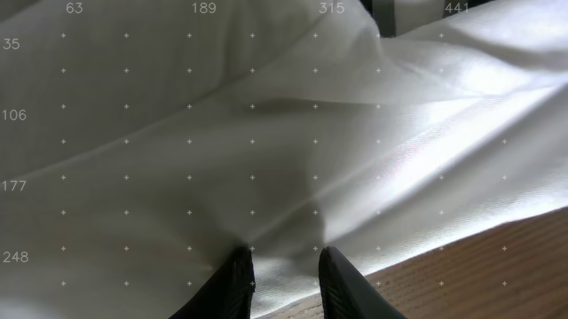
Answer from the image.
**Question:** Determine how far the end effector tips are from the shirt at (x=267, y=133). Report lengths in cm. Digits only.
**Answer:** 4.3

